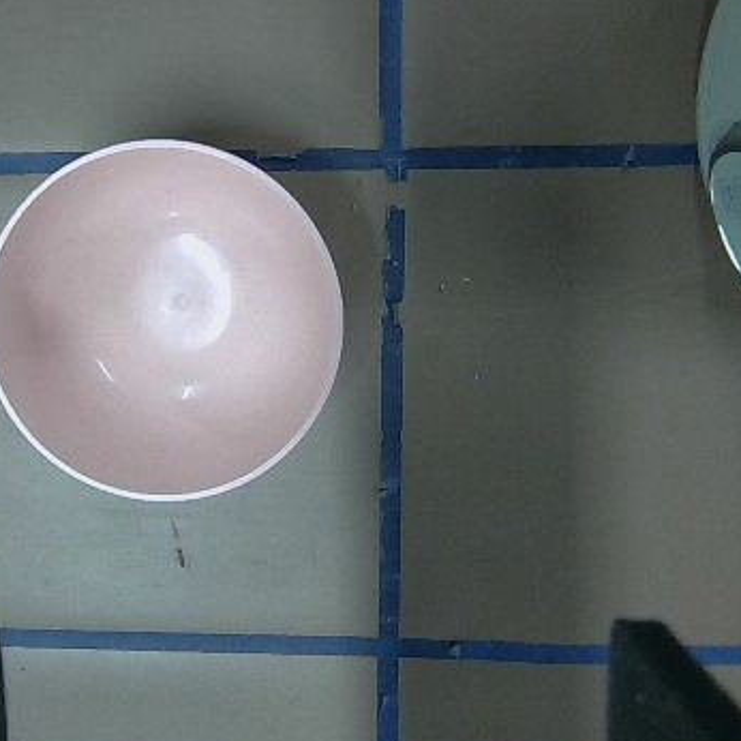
Q: Tell me how to nudge the arm so it's aiming right at the pink bowl located at (163,322). Roughly is fine.
A: 4 cm left, then 1 cm up.
Q: Question for the scene: gripper goes 62 cm ahead in its facing direction — is the pink bowl located at (163,322) still beyond it?
A: No.
